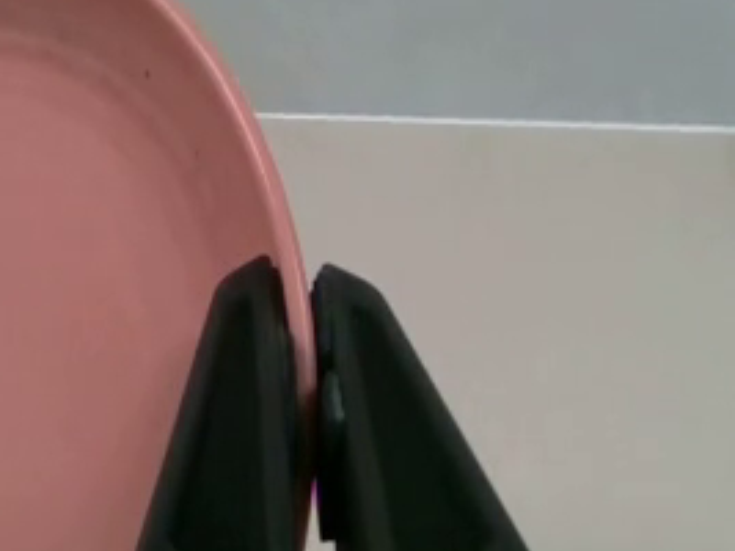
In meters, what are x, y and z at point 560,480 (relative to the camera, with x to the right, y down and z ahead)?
(0.082, 0.091, 0.406)

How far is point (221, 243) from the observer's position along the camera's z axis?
13.0 cm

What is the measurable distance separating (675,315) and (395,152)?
21.7cm

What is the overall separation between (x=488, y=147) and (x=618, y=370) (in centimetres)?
20.9

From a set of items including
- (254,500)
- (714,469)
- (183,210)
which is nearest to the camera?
(254,500)

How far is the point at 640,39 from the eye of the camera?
0.58 m

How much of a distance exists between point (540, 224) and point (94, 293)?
0.43 meters

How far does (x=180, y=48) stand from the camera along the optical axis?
0.12 metres

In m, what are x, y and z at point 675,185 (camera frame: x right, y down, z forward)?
(0.179, -0.052, 0.566)

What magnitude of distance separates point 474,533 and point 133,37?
9.2 cm

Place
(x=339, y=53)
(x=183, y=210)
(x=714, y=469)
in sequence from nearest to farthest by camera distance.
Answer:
(x=183, y=210) < (x=714, y=469) < (x=339, y=53)

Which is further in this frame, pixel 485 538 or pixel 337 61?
pixel 337 61

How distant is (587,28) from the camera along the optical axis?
1.927 ft

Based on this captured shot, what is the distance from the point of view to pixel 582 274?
51.1 centimetres

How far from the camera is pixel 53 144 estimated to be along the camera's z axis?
0.479 feet

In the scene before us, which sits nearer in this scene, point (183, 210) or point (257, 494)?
point (257, 494)

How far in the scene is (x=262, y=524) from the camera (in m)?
0.08

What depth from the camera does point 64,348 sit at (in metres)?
0.14

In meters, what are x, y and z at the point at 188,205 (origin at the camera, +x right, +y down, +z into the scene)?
(-0.027, -0.011, 0.134)

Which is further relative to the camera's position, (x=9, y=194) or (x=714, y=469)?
(x=714, y=469)

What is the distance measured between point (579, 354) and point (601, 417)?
41 mm

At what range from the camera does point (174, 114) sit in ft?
0.44
